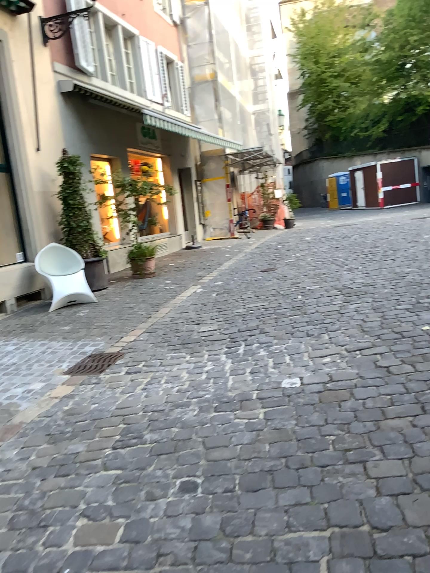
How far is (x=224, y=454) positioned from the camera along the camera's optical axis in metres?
2.44

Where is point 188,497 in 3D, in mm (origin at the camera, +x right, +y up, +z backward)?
(-117, -980, -2150)

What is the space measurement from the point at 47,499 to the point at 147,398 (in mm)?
1091

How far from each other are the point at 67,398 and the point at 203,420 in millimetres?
1285

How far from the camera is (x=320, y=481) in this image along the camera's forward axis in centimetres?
207

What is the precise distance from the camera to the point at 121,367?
4.15 m

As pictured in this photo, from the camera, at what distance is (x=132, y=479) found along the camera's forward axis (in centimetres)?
237

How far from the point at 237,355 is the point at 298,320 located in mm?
925

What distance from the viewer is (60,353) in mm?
4613

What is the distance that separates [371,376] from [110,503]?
174 cm

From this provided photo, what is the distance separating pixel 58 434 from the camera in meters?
3.03

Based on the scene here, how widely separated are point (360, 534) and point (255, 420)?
1040 mm

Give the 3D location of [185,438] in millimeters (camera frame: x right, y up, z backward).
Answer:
(-158, -888, -2664)

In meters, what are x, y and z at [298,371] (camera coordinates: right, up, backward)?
(0.59, -0.64, -3.34)

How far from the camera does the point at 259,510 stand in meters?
1.98

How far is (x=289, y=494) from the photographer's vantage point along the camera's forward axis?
2031 mm

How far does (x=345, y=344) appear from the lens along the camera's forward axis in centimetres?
367
